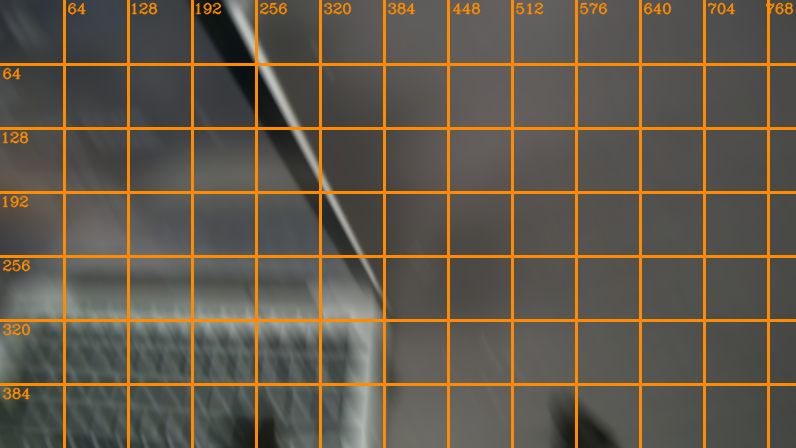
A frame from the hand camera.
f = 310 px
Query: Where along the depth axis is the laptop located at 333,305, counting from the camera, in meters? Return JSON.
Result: {"value_m": 0.216}
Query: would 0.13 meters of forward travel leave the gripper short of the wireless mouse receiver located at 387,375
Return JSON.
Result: {"value": false}
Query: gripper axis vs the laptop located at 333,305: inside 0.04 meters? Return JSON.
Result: {"value": false}
